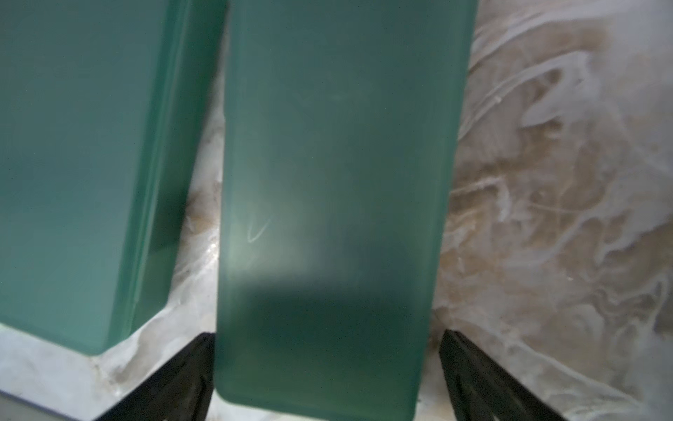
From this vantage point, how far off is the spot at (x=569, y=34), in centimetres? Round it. 9cm
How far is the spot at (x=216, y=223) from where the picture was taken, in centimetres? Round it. 10cm
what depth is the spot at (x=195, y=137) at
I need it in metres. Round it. 0.09m
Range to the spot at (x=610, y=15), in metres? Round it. 0.08m
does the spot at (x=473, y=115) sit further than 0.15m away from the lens nope
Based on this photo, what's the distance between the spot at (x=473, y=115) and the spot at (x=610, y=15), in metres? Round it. 0.05m
